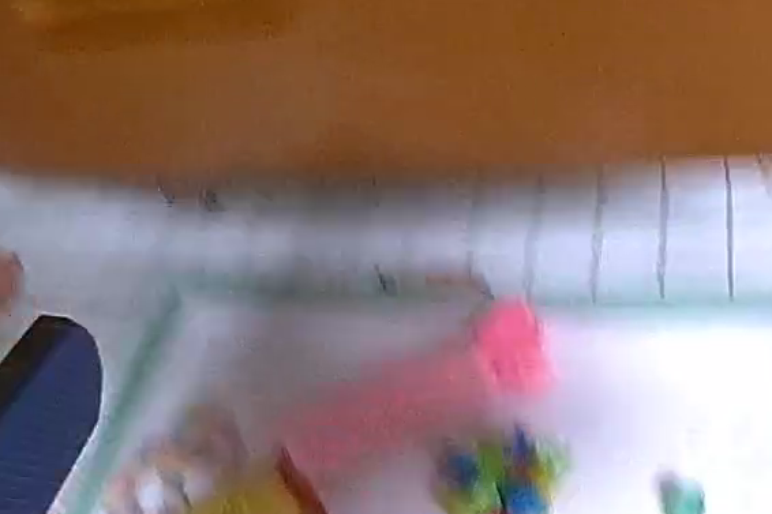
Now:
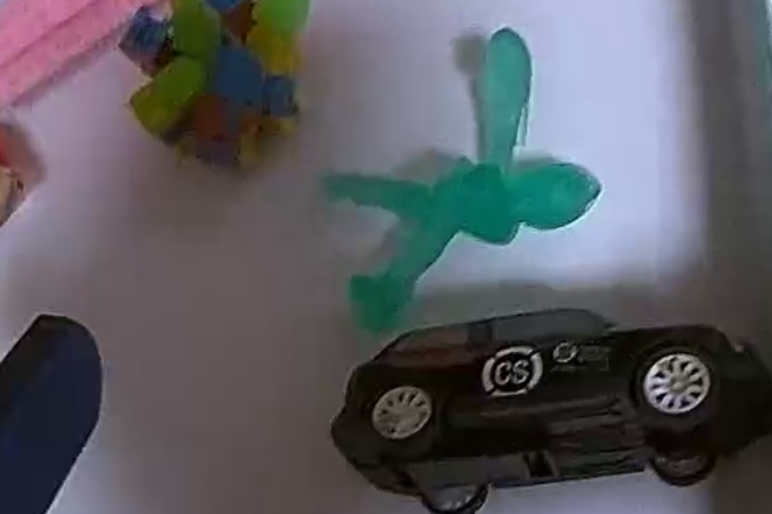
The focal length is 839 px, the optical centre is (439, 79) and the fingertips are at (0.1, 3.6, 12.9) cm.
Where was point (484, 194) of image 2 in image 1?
out of view
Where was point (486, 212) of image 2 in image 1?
out of view
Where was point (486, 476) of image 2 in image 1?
out of view
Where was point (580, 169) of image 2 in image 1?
out of view
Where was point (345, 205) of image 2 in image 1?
out of view
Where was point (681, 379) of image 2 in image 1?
out of view
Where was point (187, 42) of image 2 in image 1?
[485, 472]
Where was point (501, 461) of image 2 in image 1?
out of view
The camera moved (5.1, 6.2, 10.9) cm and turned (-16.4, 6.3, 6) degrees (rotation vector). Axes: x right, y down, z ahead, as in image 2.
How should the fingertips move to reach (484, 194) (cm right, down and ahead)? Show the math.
Same point in image 1: out of view, so can't triangulate
Depth: about 17.1 cm
Right of the camera = (x - centre x) * depth / focal length = (484 - 439) * 17.1 / 839 = 0.9 cm
Down from the camera = (y - centre y) * depth / focal length = (194 - 79) * 17.1 / 839 = 2.3 cm
From the fingertips = (right, down, depth) - fingertips = (0.9, 2.3, 17.1) - (0.1, 3.6, 12.9) = (0.8, -1.3, 4.2) cm
Would the fingertips close on that exact spot? no
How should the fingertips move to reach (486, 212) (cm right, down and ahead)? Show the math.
Same point in image 1: out of view, so can't triangulate
Depth: about 17.0 cm
Right of the camera = (x - centre x) * depth / focal length = (486 - 439) * 17.0 / 839 = 1.0 cm
Down from the camera = (y - centre y) * depth / focal length = (212 - 79) * 17.0 / 839 = 2.7 cm
From the fingertips = (right, down, depth) - fingertips = (1.0, 2.7, 17.0) - (0.1, 3.6, 12.9) = (0.9, -0.9, 4.1) cm
Would the fingertips close on that exact spot? no
